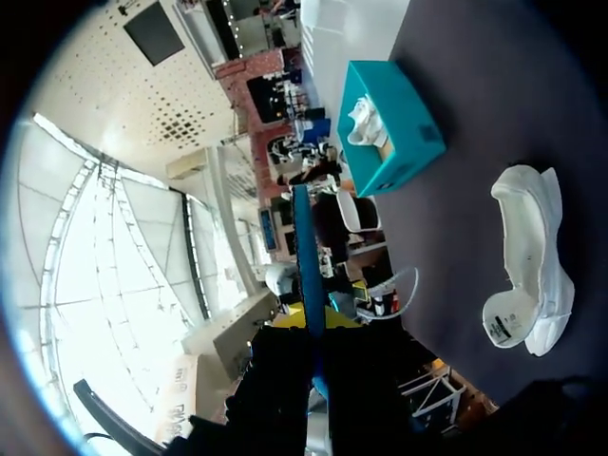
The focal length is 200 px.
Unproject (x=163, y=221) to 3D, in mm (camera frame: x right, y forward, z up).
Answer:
(-5662, 5735, 427)

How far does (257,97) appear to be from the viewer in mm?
5205

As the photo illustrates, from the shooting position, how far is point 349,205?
1.81 metres

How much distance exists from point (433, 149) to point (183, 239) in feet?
26.61

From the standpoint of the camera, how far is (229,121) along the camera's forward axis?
549.0cm

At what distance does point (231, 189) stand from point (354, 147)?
7.25 metres

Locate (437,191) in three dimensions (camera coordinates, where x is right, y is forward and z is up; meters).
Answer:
(0.303, 0.437, 0.107)

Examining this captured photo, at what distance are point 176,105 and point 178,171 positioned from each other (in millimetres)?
2482

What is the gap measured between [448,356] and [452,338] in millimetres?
90

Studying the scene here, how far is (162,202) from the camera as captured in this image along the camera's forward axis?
580.9cm

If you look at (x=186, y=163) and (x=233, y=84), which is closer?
(x=233, y=84)

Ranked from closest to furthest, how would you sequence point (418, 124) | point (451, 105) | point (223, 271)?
point (451, 105) < point (418, 124) < point (223, 271)

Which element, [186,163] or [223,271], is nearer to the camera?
[186,163]

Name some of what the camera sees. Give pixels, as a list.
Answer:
- white shoe (531, 275)

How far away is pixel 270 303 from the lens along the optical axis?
7.28 metres

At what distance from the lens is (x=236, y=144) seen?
19.522 ft

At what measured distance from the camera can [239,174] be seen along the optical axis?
6.68m

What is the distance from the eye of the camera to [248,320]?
6.26 metres
